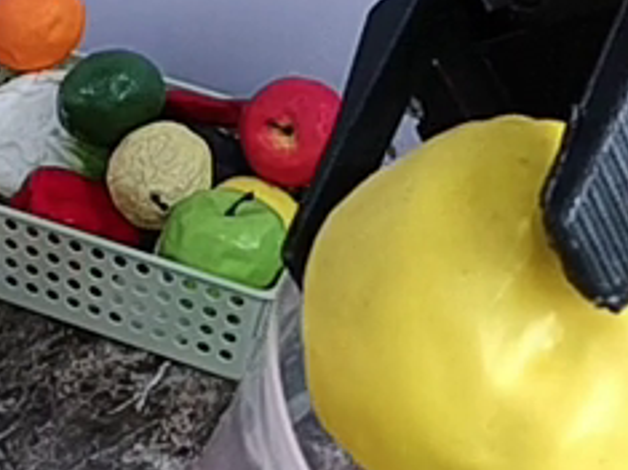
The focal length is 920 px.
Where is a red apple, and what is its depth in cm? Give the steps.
Pixel: (292, 113)
Opposite edges: (265, 181), (303, 78)
Apparent span = sqrt((303 - 265)**2 + (181 - 78)**2) = 110 px
True span ~ 7.4 cm
Distance = focal length * true span / apparent span = 920 * 7.4 / 110 = 61.9 cm
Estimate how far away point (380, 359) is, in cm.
13.3
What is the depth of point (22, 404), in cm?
50.9
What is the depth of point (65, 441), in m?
0.501
